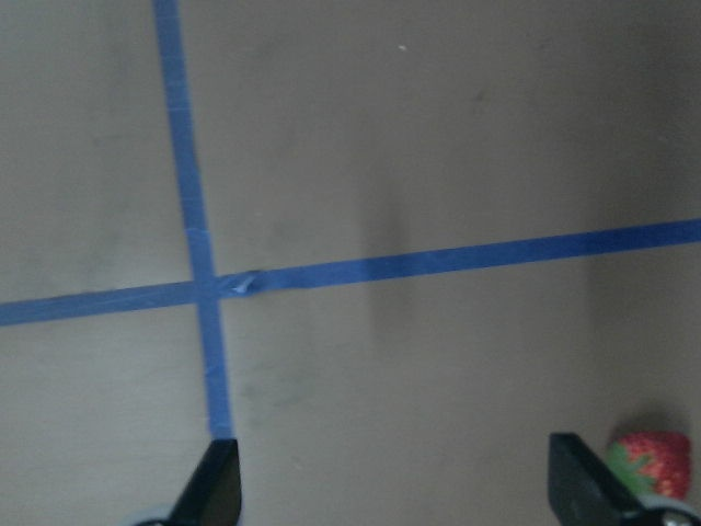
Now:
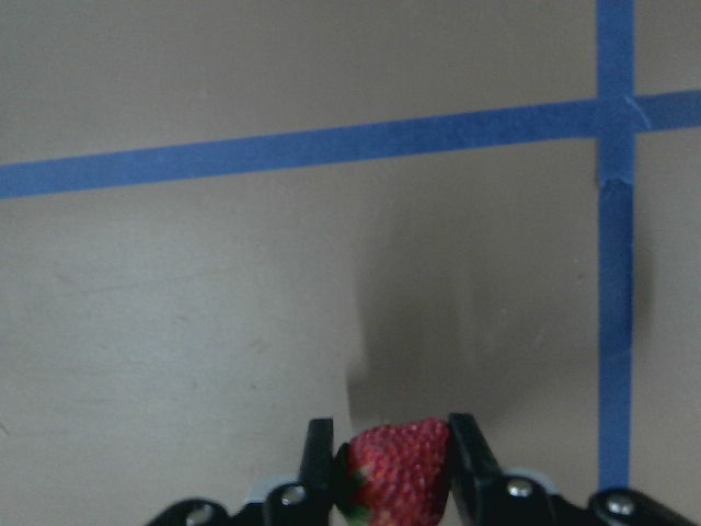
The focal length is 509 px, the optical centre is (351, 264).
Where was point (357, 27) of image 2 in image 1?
[589, 168]
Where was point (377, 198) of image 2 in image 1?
[599, 279]
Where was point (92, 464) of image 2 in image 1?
[372, 488]
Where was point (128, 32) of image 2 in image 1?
[433, 171]
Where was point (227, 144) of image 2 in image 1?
[496, 244]
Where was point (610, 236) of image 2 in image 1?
out of view
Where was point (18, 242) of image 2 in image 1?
[334, 317]
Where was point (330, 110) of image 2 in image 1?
[568, 221]
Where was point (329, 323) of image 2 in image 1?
[562, 369]
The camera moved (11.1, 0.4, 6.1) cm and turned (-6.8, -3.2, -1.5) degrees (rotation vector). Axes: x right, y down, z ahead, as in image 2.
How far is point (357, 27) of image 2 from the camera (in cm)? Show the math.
In image 1: (589, 168)
Lens distortion: small
Without the rotation = (589, 168) rotated by (6.8, 3.2, 1.5) degrees = (636, 107)
Disparity in x = 636 − 357 = 279 px
Pixels from centre = 636 − 351 = 285 px
Depth = (focal length × move right − pixels from centre × move ahead) ÷ disparity = (509 × 11.1 − 285 × 6.1) ÷ 279 = (5649.9 − 1738.5) ÷ 279 = 3911.4 ÷ 279 = 14.0 cm
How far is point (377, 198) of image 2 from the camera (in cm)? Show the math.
In image 1: (599, 279)
Lens distortion: small
Without the rotation = (599, 279) rotated by (6.8, 3.2, 1.5) degrees = (636, 225)
Disparity in x = 636 − 377 = 259 px
Pixels from centre = 636 − 351 = 285 px
Depth = (focal length × move right − pixels from centre × move ahead) ÷ disparity = (509 × 11.1 − 285 × 6.1) ÷ 259 = (5649.9 − 1738.5) ÷ 259 = 3911.4 ÷ 259 = 15.1 cm
